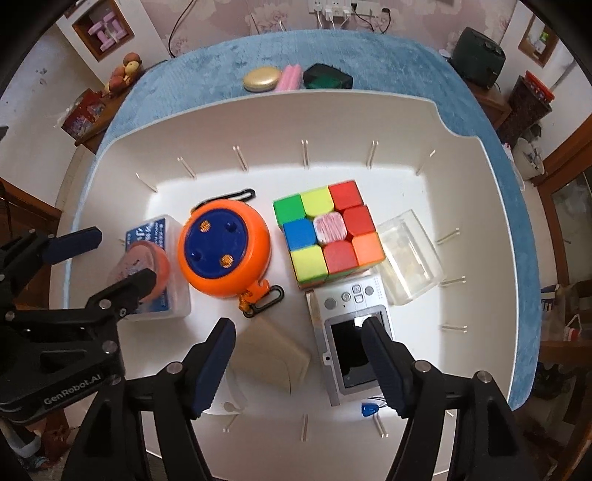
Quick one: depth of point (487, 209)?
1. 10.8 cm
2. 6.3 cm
1
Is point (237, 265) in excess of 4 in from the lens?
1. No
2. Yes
2
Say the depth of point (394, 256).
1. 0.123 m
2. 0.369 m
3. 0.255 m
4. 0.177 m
4
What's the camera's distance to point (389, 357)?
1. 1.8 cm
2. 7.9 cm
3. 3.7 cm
2
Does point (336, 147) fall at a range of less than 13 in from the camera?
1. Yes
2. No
1
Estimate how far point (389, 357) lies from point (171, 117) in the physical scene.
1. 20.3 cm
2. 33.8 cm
1
